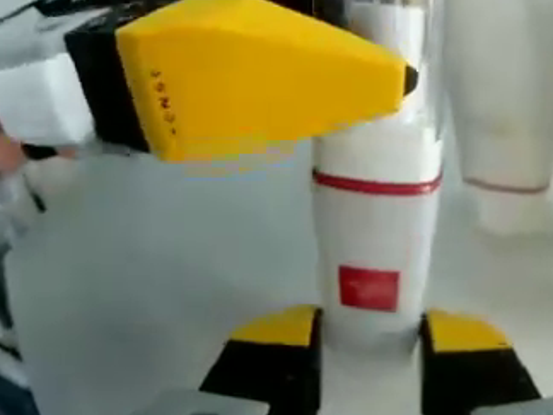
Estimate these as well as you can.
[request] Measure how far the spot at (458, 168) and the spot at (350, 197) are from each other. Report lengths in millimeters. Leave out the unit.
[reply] 147
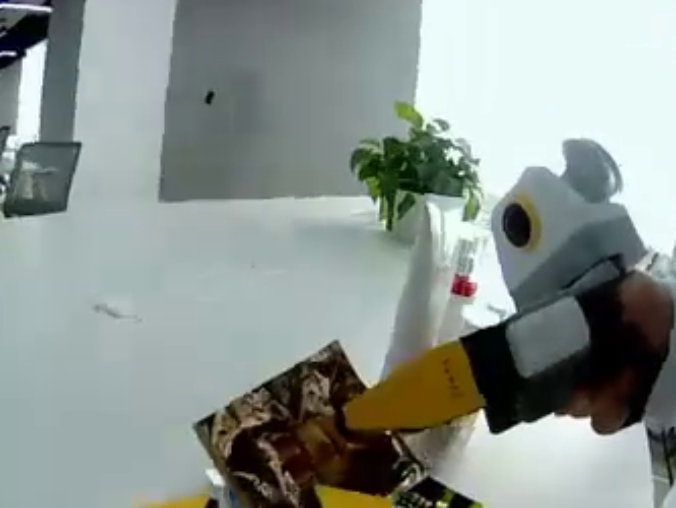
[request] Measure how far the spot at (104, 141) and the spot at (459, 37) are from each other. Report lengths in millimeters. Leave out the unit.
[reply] 2390
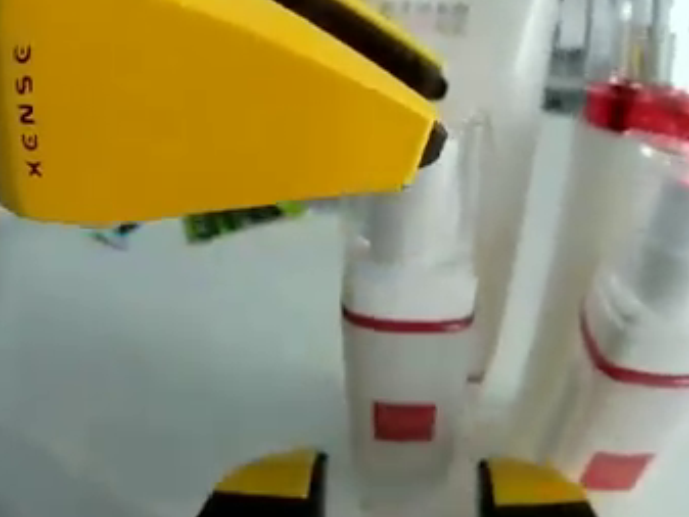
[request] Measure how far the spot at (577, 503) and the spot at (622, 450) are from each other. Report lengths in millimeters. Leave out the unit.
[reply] 15
